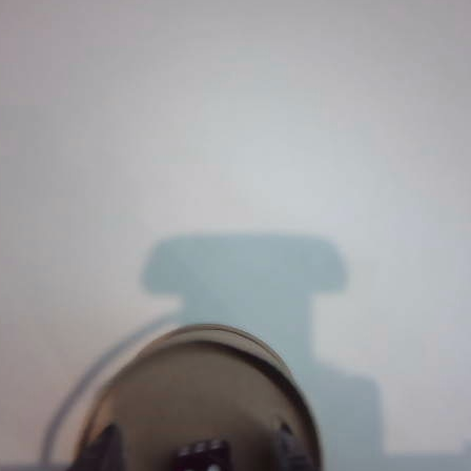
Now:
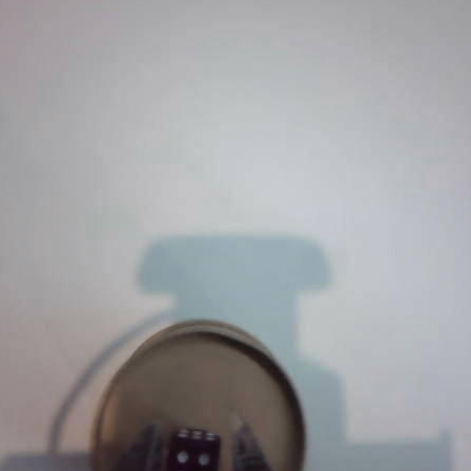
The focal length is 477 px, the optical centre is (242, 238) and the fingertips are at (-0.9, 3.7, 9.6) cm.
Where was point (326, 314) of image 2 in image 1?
[342, 319]
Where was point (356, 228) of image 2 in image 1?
[374, 229]
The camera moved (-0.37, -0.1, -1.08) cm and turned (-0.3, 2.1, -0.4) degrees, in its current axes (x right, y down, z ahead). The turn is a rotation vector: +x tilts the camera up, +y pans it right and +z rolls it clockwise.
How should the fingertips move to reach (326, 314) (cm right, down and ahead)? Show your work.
Match in image 1: (342, 319)
Lens distortion: small
Corrected for the turn = (342, 319) rotated by (0.3, -2.1, 0.4) degrees = (323, 317)
Parallax in x = 323 - 326 = -3 px, too small to triangulate
Estimated depth ≈ 22.3 cm
Right of the camera = (x - centre x) * depth / focal length = (326 - 242) * 22.3 / 477 = 3.9 cm
Down from the camera = (y - centre y) * depth / focal length = (314 - 238) * 22.3 / 477 = 3.6 cm
From the fingertips = (right, down, depth) - fingertips = (3.9, 3.6, 22.3) - (-0.9, 3.7, 9.6) = (4.8, -0.1, 12.7) cm
Between the fingers? no
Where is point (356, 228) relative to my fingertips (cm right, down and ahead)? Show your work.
Match in image 1: (374, 229)
Lens distortion: small
Corrected for the turn = (374, 229) rotated by (0.3, -2.1, 0.4) degrees = (355, 227)
Parallax in x = 355 - 356 = -1 px, too small to triangulate
Estimated depth ≈ 23.4 cm
Right of the camera = (x - centre x) * depth / focal length = (356 - 242) * 23.4 / 477 = 5.6 cm
Down from the camera = (y - centre y) * depth / focal length = (228 - 238) * 23.4 / 477 = -0.5 cm
From the fingertips = (right, down, depth) - fingertips = (5.6, -0.5, 23.4) - (-0.9, 3.7, 9.6) = (6.5, -4.2, 13.8) cm
Between the fingers? no
